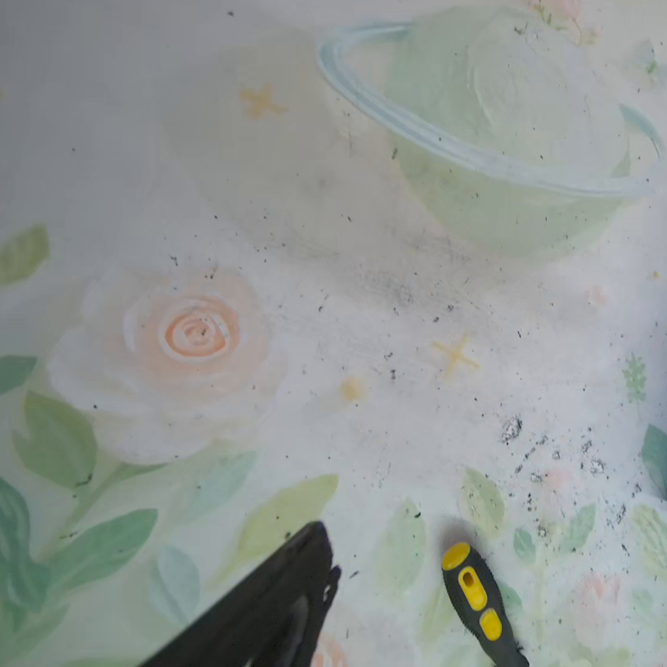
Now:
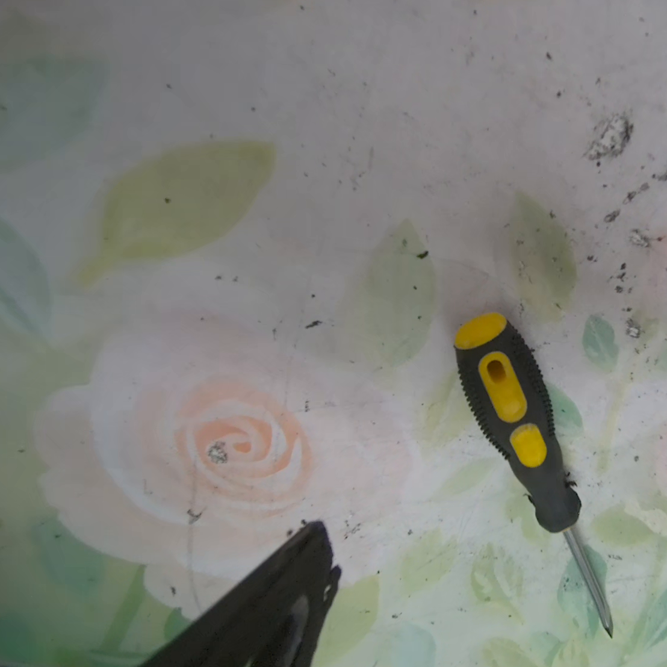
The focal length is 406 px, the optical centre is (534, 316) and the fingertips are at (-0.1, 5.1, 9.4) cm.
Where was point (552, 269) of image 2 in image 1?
[490, 506]
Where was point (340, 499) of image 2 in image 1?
out of view
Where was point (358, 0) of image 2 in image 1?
[383, 396]
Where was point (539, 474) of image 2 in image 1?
[499, 645]
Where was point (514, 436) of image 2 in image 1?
[482, 619]
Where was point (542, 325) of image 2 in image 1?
[488, 542]
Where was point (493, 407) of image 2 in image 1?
[467, 602]
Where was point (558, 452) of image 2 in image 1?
[509, 628]
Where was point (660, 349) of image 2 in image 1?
[559, 540]
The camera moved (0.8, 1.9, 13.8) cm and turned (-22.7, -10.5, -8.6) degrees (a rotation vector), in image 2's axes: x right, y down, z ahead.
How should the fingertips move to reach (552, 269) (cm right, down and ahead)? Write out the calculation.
Match in image 1: (490, 506)
Lens distortion: small, but non-square pixels can throw off triangulation
Depth ≈ 14.5 cm
Right of the camera ≈ 0.7 cm
Down from the camera ≈ -1.5 cm
From the fingertips = (right, down, depth) - fingertips = (0.7, -1.5, 14.5) - (-0.1, 5.1, 9.4) = (0.8, -6.6, 5.1) cm
Would closing now pinch that exact spot? no
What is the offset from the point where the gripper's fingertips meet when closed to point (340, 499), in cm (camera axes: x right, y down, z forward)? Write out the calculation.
Match in image 1: out of view, so can't triangulate
Depth ≈ 15.0 cm
Right of the camera ≈ -7.2 cm
Down from the camera ≈ 6.3 cm
From the fingertips = (right, down, depth) - fingertips = (-7.2, 6.3, 15.0) - (-0.1, 5.1, 9.4) = (-7.1, 1.2, 5.6) cm
Would closing now pinch that exact spot? no
